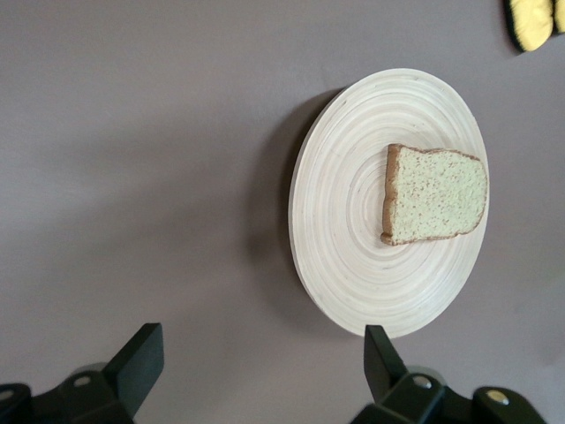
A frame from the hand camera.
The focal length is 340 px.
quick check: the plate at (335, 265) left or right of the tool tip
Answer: right
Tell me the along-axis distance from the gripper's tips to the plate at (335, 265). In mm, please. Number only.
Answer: 206
